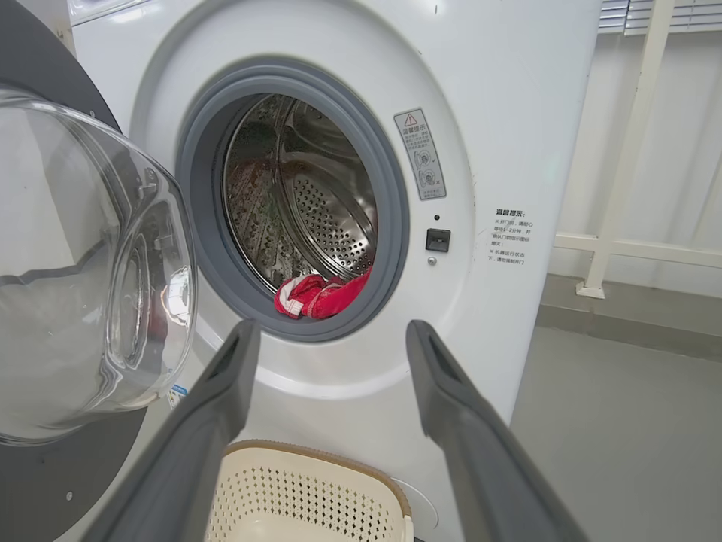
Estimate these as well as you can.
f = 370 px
Q1. The surface at (494,95) — depth (cm)?
A1. 30.0

Q2. What's the z-distance of the basket near (307,489) from the camera (cm)?
A2. 53.2

Q3. Any idea how far the surface at (397,484) is from the basket near (307,489) (cm)?
A3. 15.5

Q4. If you measured from the camera, would the surface at (487,269) or the surface at (636,470) be closer?
A4. surface at (487,269)

